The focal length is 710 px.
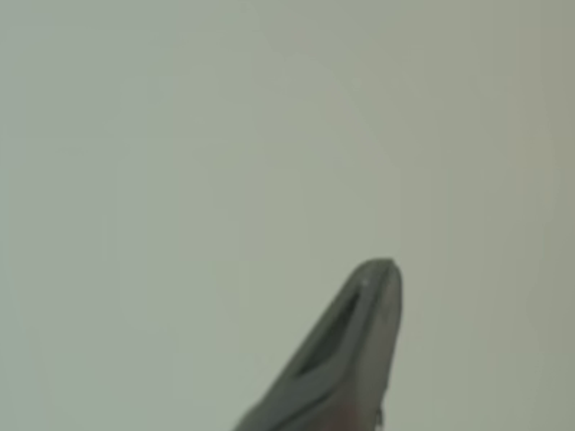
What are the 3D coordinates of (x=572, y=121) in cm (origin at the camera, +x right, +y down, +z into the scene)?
(26.6, -9.1, 63.6)

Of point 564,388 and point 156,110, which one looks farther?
point 564,388

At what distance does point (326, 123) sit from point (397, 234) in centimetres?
13.1

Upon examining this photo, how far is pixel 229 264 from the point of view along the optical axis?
73.6 cm

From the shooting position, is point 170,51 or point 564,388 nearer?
point 170,51

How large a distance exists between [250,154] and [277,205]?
0.06 meters

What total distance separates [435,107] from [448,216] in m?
0.11

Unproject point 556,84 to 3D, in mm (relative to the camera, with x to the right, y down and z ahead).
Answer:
(245, -124, 623)

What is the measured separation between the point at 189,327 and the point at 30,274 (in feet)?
0.48

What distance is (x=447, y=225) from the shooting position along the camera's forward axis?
27.42 inches

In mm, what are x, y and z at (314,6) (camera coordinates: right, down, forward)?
(24, -178, 625)

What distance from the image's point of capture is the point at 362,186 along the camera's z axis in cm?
68.9

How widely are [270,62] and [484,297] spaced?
0.32 meters

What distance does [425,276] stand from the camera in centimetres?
72.3

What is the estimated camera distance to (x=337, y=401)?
0.09m

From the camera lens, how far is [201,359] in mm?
784

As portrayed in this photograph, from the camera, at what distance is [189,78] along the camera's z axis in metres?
0.66

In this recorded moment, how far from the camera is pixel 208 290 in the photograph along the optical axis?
74.9cm

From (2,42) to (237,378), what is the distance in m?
0.38

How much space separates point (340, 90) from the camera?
0.65 meters
